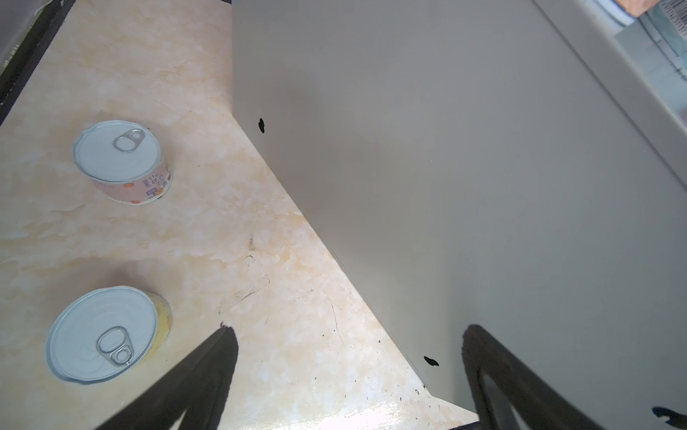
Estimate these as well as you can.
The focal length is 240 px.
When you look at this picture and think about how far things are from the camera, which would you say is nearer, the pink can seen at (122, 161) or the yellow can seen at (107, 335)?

The yellow can.

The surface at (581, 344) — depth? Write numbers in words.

Sixteen centimetres.

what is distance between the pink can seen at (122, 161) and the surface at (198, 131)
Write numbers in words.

Twelve centimetres.

